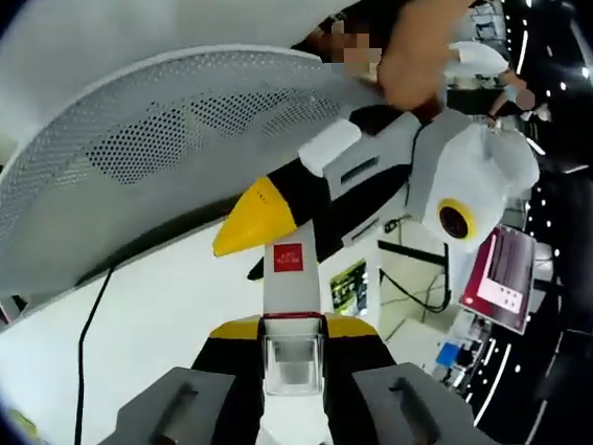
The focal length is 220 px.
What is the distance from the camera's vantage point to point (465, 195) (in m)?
0.089

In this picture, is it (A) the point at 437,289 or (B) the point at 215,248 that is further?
(A) the point at 437,289

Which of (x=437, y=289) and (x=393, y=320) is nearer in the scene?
(x=393, y=320)

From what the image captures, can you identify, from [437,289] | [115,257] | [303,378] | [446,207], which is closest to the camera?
[303,378]

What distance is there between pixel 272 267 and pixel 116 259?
0.720 feet

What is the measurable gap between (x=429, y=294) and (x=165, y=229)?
3.921m

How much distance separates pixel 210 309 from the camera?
0.891 feet

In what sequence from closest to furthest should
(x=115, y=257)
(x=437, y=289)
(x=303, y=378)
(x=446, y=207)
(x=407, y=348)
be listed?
(x=303, y=378), (x=446, y=207), (x=115, y=257), (x=407, y=348), (x=437, y=289)

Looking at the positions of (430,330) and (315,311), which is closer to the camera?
(315,311)

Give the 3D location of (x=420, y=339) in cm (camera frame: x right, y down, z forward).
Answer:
(159.4, 150.0, 221.0)

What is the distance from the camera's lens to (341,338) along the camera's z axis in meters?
0.080

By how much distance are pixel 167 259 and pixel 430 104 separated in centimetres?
29.6

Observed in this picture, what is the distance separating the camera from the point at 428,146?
0.316 feet

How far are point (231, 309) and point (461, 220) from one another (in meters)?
0.295

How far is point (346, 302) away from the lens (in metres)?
0.445

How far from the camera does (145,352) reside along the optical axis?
217 millimetres

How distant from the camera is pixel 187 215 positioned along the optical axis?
0.833 ft

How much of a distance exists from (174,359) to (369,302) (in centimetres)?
44.9

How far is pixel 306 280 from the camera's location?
0.112 m

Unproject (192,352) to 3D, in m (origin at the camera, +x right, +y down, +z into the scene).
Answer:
(-0.153, 0.194, 0.261)

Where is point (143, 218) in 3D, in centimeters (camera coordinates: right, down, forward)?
(-17.4, -0.4, 20.9)

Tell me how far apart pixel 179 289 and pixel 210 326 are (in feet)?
0.248

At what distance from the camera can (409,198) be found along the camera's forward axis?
0.140 meters
